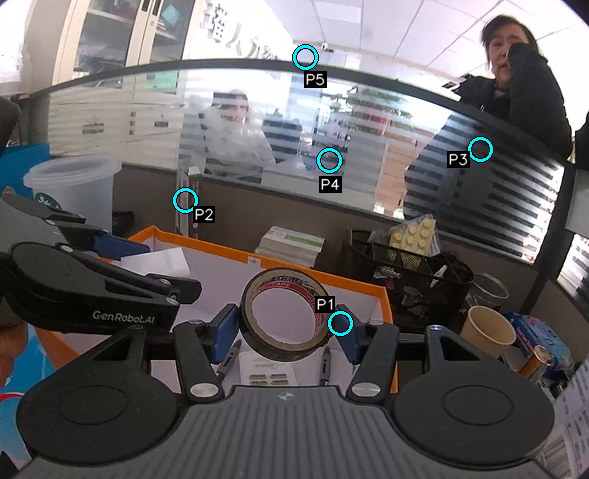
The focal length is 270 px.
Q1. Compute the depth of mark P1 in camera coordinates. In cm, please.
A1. 12.4

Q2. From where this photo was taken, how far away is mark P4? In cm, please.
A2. 42.2

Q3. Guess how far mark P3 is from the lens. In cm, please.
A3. 34.1

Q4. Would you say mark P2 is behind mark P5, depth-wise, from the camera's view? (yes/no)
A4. No.

